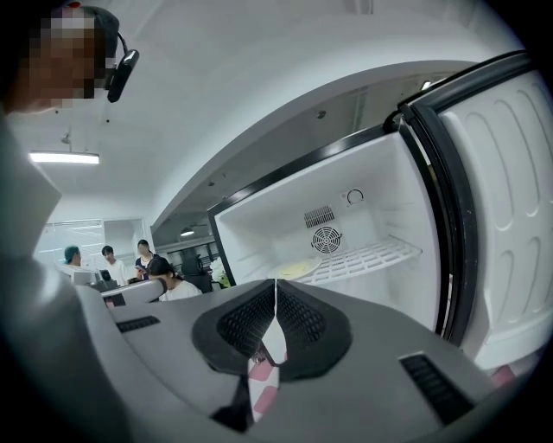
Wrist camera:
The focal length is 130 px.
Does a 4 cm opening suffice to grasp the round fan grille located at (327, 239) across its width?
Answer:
No
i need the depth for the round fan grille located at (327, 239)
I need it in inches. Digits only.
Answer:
14.5
